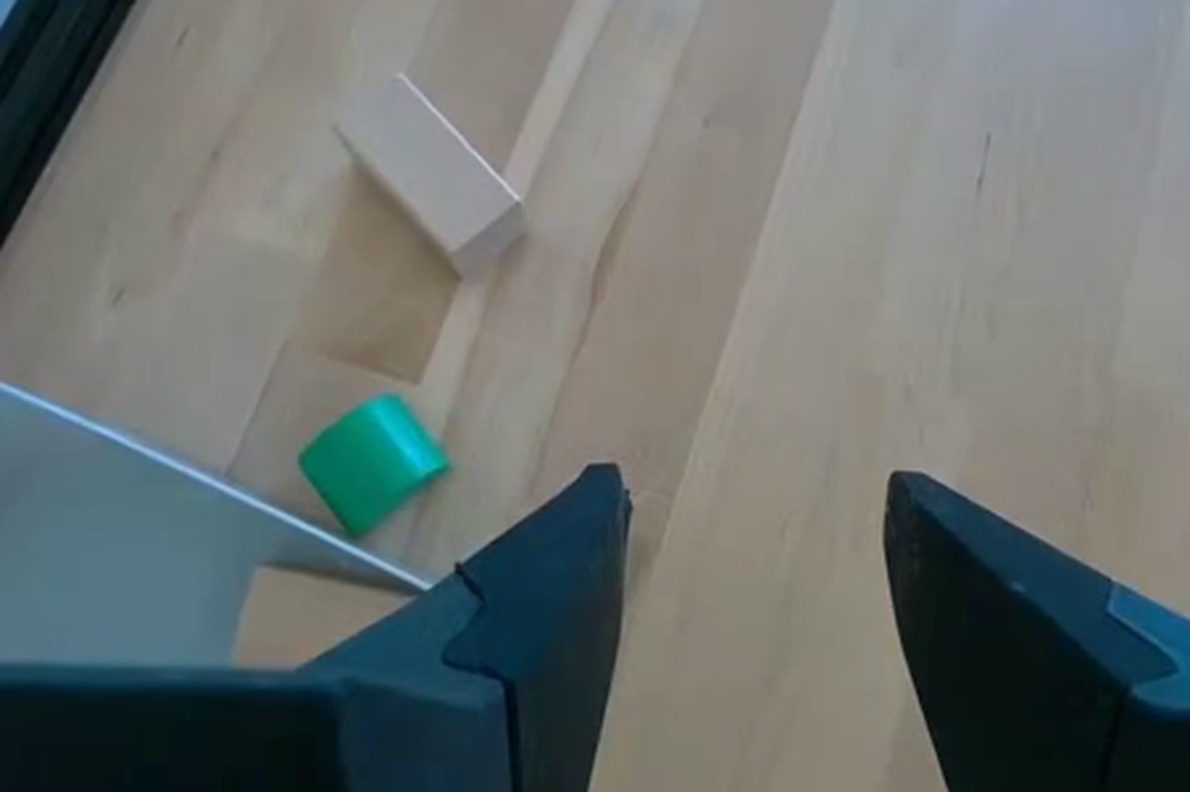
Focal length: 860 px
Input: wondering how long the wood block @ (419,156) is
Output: Around 66 millimetres long.
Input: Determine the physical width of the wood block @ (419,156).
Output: roughly 29 millimetres
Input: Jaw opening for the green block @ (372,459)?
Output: My estimate is 36 millimetres.
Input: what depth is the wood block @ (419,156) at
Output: Somewhere near 279 millimetres.
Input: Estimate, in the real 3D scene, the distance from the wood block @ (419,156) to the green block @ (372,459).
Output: ~99 millimetres
